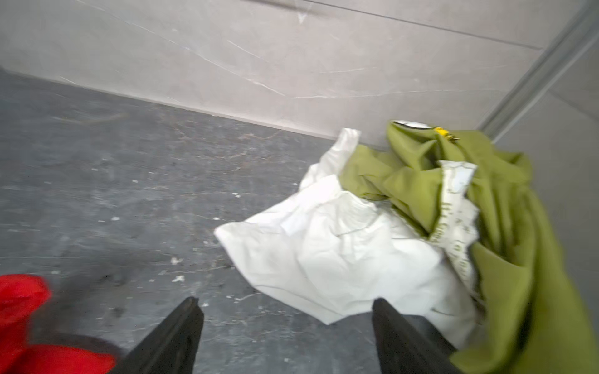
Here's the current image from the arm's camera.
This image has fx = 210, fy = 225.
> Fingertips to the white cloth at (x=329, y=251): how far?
17.9cm away.
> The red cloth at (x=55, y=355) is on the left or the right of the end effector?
Hmm, left.
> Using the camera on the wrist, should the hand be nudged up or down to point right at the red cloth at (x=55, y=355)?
Down.
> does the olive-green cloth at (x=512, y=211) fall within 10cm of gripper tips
No
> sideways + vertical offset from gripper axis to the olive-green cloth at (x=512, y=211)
It's 28.7cm to the right and 5.7cm down.
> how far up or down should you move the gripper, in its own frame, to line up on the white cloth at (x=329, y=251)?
You'd move 9.9cm down.
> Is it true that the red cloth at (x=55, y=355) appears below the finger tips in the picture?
Yes.
